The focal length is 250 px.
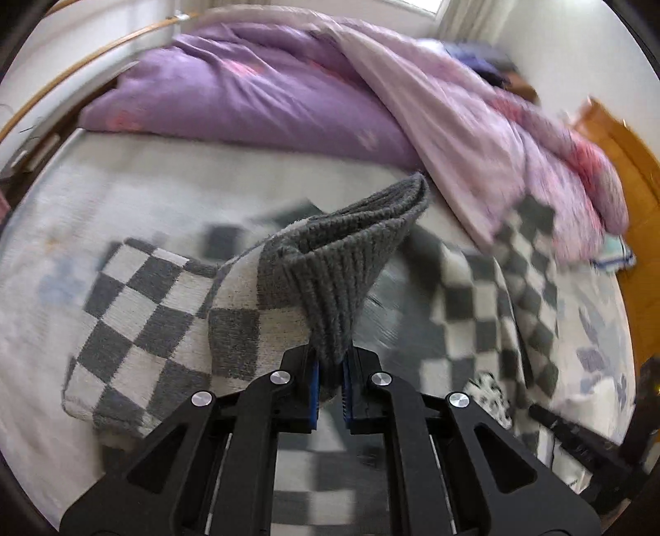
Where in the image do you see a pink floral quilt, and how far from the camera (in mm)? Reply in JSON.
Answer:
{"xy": [474, 135], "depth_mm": 357}

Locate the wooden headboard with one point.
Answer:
(619, 164)

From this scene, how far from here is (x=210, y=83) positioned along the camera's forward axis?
0.347m

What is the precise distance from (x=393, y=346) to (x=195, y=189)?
1.101ft

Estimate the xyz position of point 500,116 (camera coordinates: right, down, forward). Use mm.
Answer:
(400, -357, 417)

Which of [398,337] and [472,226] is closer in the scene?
[398,337]

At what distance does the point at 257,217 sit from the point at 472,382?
0.344m

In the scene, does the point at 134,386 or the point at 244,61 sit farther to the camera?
the point at 244,61

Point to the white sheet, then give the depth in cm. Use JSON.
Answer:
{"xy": [124, 189], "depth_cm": 28.8}

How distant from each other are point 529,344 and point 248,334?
0.381 m

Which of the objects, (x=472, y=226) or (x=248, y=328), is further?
(x=472, y=226)

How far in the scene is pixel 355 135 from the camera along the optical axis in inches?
14.96

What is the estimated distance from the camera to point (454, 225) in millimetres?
394

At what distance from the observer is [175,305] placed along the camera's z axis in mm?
220

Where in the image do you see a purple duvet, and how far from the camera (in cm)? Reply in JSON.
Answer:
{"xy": [248, 98], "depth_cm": 34.6}

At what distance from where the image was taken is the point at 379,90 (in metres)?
0.377

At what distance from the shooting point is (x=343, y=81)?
41.0cm

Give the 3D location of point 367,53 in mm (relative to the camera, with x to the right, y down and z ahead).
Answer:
(73, -420, 361)

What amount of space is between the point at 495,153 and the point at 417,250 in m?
0.277

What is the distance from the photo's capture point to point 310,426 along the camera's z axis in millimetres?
65

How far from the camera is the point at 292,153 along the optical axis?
0.393m

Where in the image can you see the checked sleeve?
[157,322]
